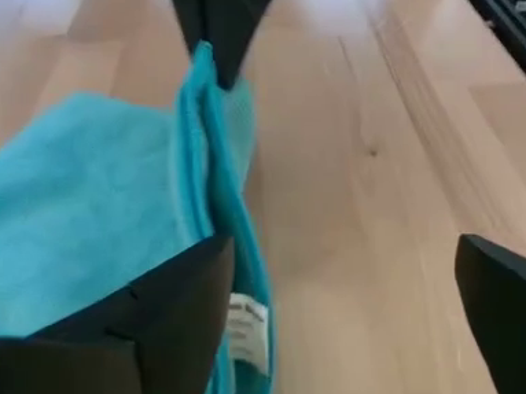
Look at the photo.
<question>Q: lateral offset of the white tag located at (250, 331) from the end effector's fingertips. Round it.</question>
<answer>Roughly 1in left.</answer>
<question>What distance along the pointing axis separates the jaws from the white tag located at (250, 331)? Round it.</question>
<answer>The white tag located at (250, 331): 1in.</answer>
